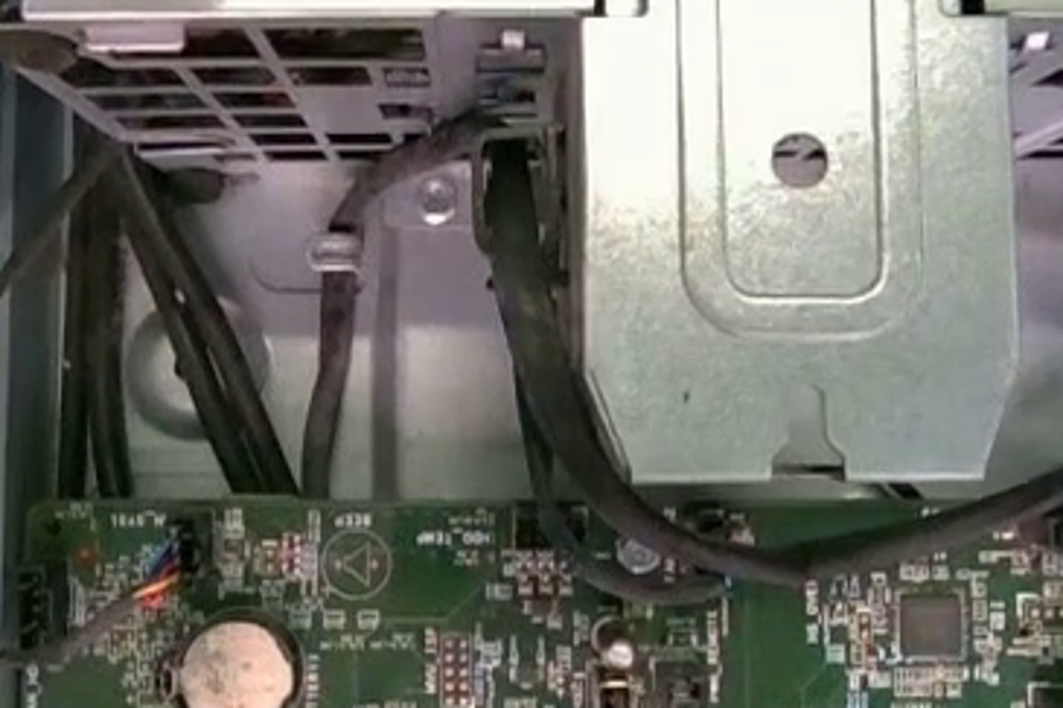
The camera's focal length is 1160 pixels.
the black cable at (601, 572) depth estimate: 7.9 inches
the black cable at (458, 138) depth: 7.3 inches
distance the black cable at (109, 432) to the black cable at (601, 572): 3.8 inches
